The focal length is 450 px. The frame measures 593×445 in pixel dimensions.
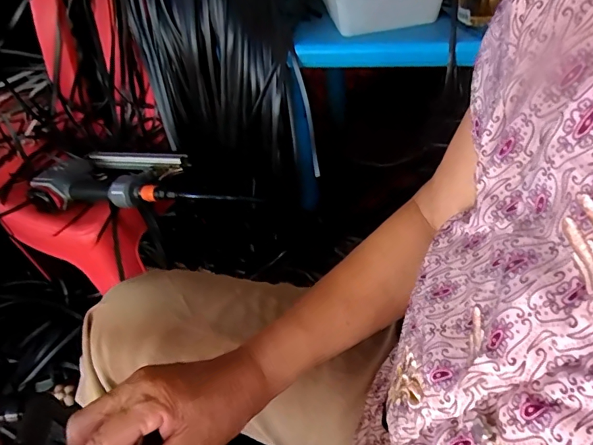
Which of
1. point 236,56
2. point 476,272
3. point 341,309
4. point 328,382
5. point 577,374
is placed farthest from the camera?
point 236,56

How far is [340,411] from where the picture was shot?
406 mm

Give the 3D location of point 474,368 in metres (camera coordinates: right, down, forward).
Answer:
(0.079, 0.065, 0.198)

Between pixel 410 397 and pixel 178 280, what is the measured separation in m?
0.277

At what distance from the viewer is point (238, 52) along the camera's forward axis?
769mm

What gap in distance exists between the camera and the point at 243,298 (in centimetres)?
45.0

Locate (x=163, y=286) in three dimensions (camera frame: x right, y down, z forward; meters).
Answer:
(-0.131, 0.064, 0.447)

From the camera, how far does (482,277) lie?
0.234 meters

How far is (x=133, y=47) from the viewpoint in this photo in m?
0.824

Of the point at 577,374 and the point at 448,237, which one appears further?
the point at 448,237

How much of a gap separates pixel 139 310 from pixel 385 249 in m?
0.237

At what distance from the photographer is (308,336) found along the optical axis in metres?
0.351

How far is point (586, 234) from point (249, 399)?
23.7 cm

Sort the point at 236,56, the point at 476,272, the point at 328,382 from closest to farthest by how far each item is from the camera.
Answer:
the point at 476,272 < the point at 328,382 < the point at 236,56

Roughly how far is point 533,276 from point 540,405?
0.163 feet

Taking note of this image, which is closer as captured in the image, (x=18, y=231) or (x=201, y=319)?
(x=201, y=319)

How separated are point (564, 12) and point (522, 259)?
11.3 centimetres

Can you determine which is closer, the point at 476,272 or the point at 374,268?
the point at 476,272

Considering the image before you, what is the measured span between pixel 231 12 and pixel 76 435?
64.5 cm

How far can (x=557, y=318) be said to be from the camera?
0.168 m

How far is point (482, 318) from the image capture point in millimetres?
219

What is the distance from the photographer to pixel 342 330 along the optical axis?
1.172 feet

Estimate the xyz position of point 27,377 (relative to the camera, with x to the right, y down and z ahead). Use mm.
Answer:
(-542, 312, 914)
